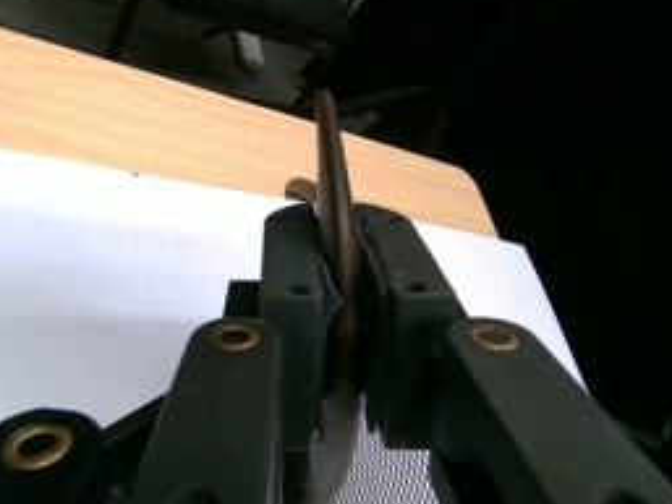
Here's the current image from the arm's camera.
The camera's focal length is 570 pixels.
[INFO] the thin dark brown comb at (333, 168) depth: 11.5 centimetres
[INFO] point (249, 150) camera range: 40.3 centimetres
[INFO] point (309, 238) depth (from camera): 10.7 centimetres
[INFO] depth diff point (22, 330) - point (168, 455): 17.0 centimetres
